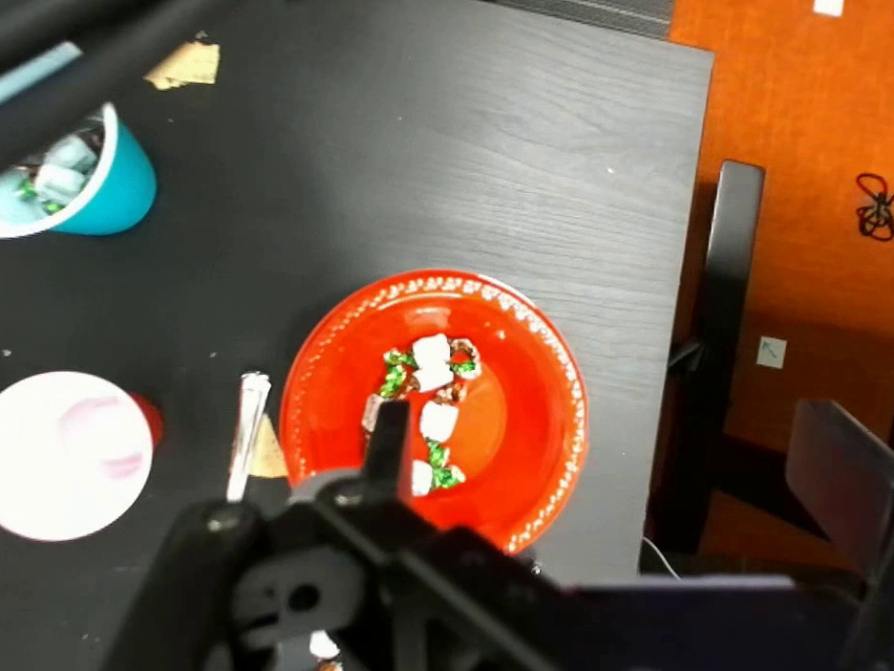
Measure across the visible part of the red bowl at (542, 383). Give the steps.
Physical size ≈ 17.5 cm
Opposite edges: (297, 353), (587, 442)
Apparent size = √((587 − 297)² + (442 − 353)²) = 303 px
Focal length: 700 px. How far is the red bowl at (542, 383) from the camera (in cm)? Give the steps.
Depth = focal length × physical size ÷ apparent size = 700 × 17.5 ÷ 303 = 40.4 cm
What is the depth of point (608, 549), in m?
0.47
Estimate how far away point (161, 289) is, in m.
0.43
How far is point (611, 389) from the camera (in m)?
0.47
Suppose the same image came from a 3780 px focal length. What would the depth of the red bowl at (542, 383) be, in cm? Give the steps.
Depth = focal length × physical size ÷ apparent size = 3780 × 17.5 ÷ 303 = 218.3 cm
